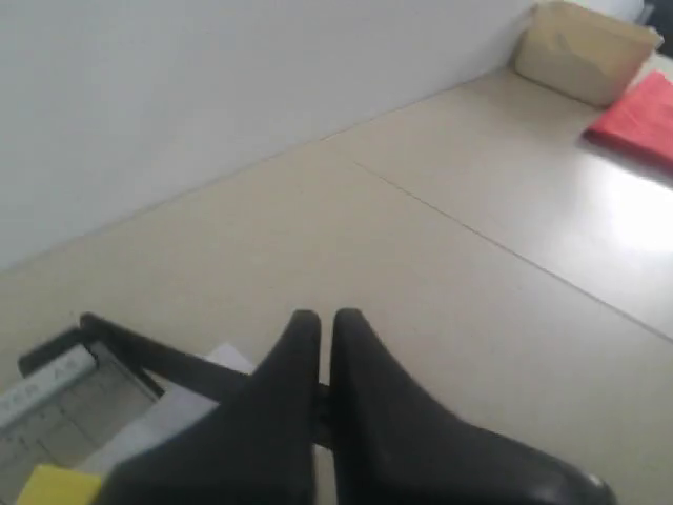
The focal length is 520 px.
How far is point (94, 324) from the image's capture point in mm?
387

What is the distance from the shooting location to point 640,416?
0.420 m

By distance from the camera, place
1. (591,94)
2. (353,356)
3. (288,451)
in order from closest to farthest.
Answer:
(288,451) < (353,356) < (591,94)

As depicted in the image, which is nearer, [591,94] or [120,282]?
[120,282]

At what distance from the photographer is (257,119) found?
584mm

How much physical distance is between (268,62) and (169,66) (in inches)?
4.93

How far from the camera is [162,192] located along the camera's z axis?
1.730 feet

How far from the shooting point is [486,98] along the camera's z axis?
0.940 meters

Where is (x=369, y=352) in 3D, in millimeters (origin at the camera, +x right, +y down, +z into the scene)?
(6, 22, 94)

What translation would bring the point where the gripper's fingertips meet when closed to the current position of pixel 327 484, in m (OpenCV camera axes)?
(-0.006, 0.136, 0.223)

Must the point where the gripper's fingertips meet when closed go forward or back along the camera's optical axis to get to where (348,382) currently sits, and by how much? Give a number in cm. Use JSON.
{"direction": "back", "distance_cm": 2.8}

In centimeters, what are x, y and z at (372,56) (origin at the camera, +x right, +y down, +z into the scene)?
(5.2, -23.3, 70.0)

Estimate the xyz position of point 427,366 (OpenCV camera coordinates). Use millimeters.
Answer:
(77, 114, 429)

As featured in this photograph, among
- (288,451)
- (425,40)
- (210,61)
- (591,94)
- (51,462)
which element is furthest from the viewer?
(591,94)

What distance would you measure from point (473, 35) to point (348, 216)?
52.8 cm

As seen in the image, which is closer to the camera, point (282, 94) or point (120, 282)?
point (120, 282)

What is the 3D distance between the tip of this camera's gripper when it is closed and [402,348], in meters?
0.333

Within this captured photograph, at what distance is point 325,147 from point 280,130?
9.7 cm

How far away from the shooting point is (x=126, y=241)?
502mm

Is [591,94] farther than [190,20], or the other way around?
[591,94]

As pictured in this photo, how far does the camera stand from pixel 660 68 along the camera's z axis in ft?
4.200

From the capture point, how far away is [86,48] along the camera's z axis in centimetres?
38.2

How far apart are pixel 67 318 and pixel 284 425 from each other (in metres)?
0.415

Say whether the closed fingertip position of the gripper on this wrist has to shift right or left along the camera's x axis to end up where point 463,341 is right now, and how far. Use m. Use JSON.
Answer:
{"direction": "right", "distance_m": 0.112}

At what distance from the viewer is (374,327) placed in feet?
1.498

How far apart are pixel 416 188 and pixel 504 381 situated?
28.9 cm

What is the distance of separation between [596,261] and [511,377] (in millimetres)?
226
